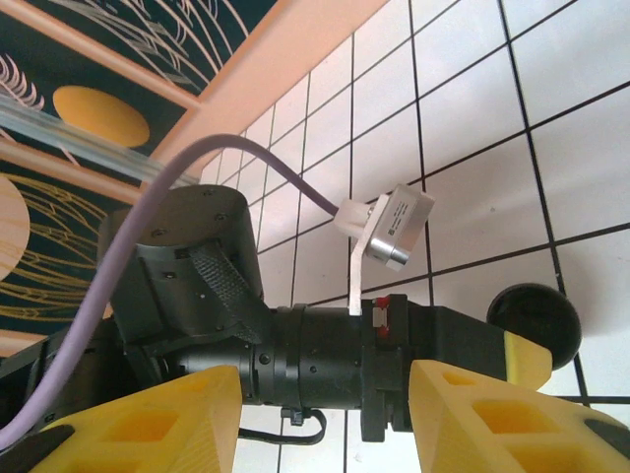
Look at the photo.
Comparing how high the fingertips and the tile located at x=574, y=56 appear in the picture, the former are lower.
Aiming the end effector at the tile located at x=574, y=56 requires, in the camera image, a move up.
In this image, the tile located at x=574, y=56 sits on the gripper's right.
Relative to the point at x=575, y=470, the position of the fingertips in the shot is higher.
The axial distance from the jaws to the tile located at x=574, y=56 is 26 cm.
